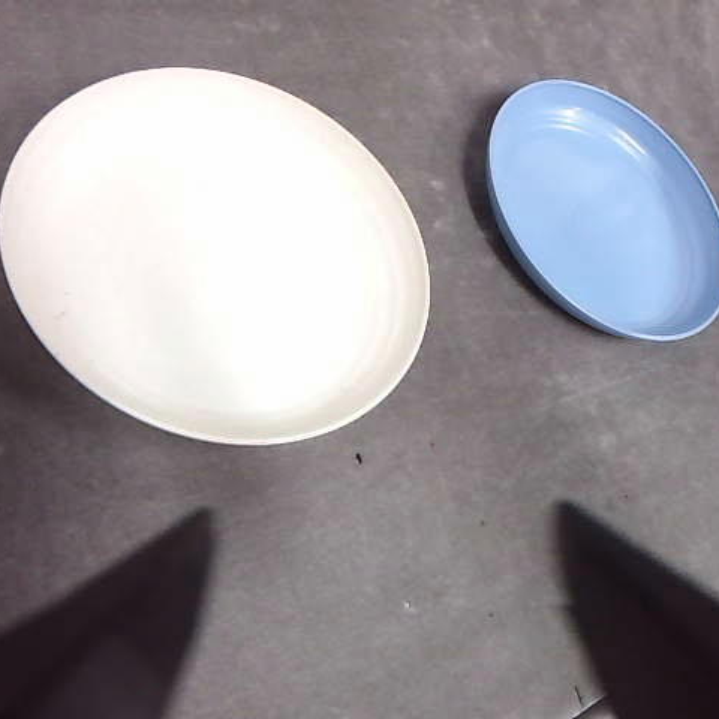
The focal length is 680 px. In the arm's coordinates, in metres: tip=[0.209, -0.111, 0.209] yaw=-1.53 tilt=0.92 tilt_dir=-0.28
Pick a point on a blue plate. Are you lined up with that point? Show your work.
Blue plate: at (607, 213)
Where the gripper would land if lowered vertically: (216, 642)
Error right in the picture ≈ 0.239 m
Error up in the picture ≈ 0.288 m
Picture right, in the arm's axes = (cos(yaw), sin(yaw)) = (cos(-1.53), sin(-1.53)) = (0.041, -0.999)
Picture up, in the arm's axes = (-sin(yaw), cos(yaw)) = (0.999, 0.041)
Move = error right × picture right + error up × picture up = 0.239 × (0.041, -0.999) + 0.288 × (0.999, 0.041) = (0.298, -0.227) m
Goal = tip + move = (0.209, -0.111) + (0.298, -0.227) = (0.507, -0.338) m
Distance to move = √(0.298² + (-0.227)²) = 0.375 m
Lined up (within 0.02 m)? 0.375 ≥ 0.02, so no
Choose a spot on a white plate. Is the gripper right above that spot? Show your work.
White plate: at (214, 255)
Where the gripper would land if lowered vertically: (216, 642)
Error right in the picture ≈ -0.024 m
Error up in the picture ≈ 0.178 m
Picture right, in the arm's axes = (cos(yaw), sin(yaw)) = (cos(-1.53), sin(-1.53)) = (0.041, -0.999)
Picture up, in the arm's axes = (-sin(yaw), cos(yaw)) = (0.999, 0.041)
Move = error right × picture right + error up × picture up = -0.024 × (0.041, -0.999) + 0.178 × (0.999, 0.041) = (0.177, 0.031) m
Goal = tip + move = (0.209, -0.111) + (0.177, 0.031) = (0.386, -0.080) m
Distance to move = √(0.177² + 0.031²) = 0.180 m
Lined up (within 0.02 m)? 0.180 ≥ 0.02, so no
